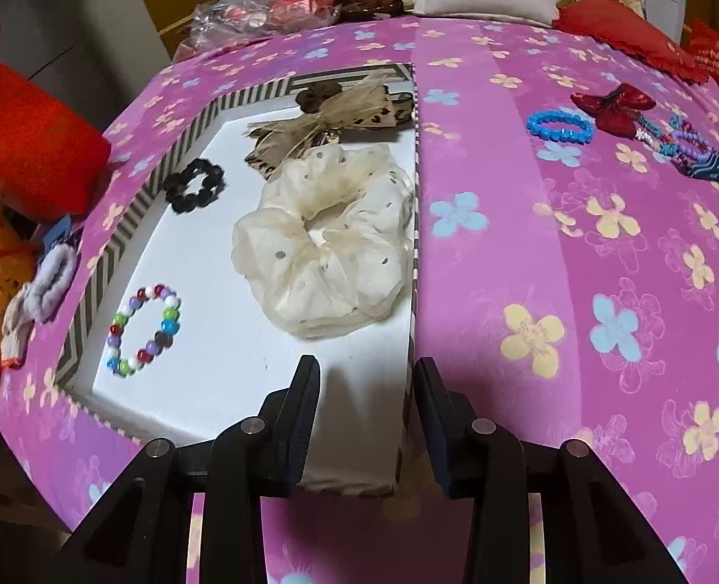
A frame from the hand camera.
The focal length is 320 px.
If you stretched a string from the pink flowered bedspread near 603,273 straight to point 284,452, how long would it be in inches? Digits only.
7.4
Find the striped box. Give the pixel, then the depth in inches.
128,234, 8.3in
Please tell me the depth of the tan bow as seen from the camera. [inches] Digits only.
8.9
How far away does point 291,329 sit from the point where this was shot in inches? Digits only.
5.9
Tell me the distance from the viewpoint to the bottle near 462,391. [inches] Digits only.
Bottle not visible
Estimate the real-world distance between point 533,124 and point 171,115. [inches] Digits only.
20.2
